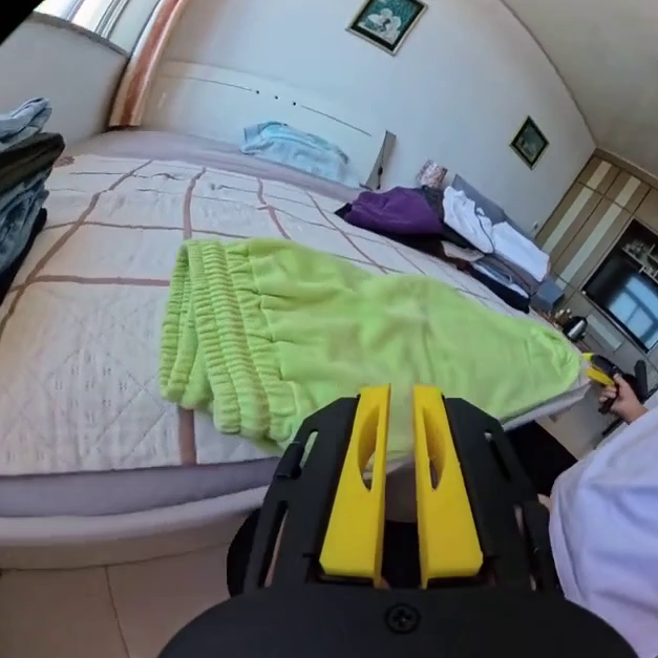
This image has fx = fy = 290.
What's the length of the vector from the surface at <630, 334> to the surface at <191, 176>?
around 4829 millimeters
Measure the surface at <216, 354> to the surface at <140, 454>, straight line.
around 100 millimeters
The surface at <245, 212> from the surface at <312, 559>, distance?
around 678 millimeters
